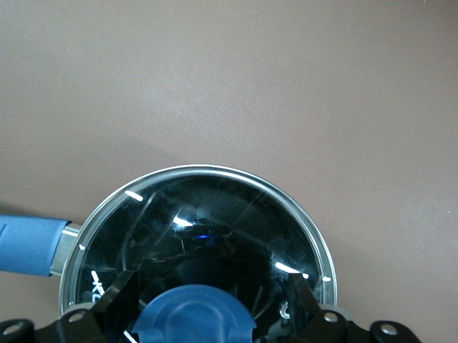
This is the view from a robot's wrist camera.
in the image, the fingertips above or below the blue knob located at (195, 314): above
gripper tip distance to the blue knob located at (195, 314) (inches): 1.3
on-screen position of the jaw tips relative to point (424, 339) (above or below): above
